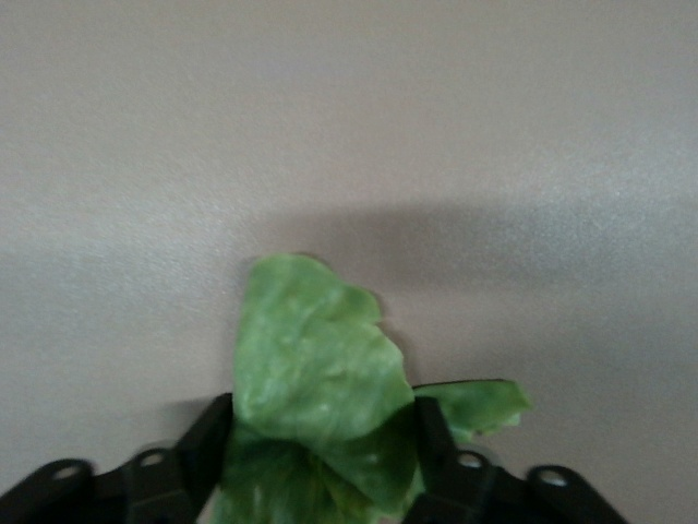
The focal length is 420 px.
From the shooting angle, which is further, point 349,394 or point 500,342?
point 500,342

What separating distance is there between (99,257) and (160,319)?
3.0cm

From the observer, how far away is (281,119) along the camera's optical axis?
0.481 ft

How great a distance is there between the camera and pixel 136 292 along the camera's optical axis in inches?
5.79

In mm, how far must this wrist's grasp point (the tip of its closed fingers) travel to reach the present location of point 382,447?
39

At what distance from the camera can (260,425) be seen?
127 millimetres

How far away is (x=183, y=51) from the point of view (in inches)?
5.69

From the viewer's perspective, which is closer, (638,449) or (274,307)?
(274,307)

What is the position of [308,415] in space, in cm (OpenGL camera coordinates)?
(-1.3, -4.4, -12.6)

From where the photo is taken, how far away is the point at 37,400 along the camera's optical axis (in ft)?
0.482

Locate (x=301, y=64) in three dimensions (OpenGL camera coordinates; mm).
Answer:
(-18, 70, -146)

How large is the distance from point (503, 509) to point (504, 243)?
85mm

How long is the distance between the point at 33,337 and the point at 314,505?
0.368 ft

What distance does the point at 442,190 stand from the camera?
5.90 inches

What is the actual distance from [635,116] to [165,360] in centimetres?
19.0

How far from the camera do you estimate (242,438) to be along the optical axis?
0.131m

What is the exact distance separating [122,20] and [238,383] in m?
0.129

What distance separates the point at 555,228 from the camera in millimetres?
152

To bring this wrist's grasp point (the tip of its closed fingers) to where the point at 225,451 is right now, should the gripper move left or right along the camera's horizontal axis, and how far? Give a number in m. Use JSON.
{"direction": "left", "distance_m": 0.030}

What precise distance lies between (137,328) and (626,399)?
0.179m

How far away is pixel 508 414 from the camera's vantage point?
0.148 m

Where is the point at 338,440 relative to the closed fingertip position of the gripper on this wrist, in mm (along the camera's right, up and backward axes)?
(6, 10, 37)

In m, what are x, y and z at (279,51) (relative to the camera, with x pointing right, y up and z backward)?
(-0.025, 0.074, -0.146)
